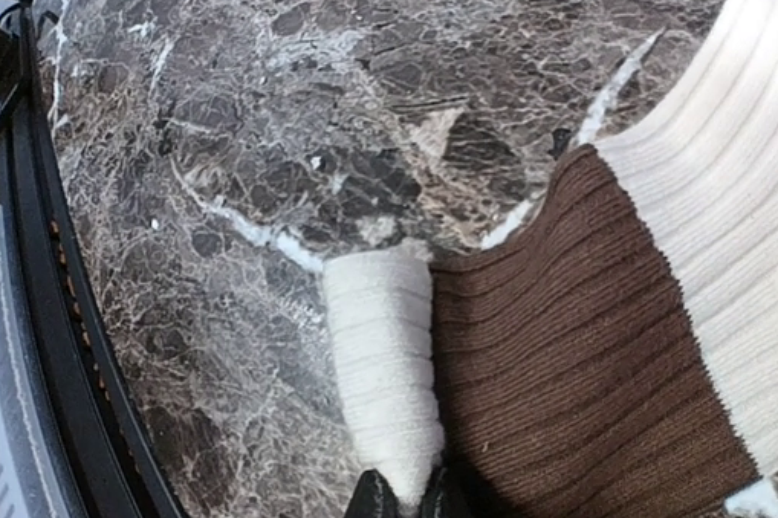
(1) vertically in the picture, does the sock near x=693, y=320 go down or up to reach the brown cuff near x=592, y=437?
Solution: down
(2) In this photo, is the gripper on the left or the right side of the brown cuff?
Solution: left
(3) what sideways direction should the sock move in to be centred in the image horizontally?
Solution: left
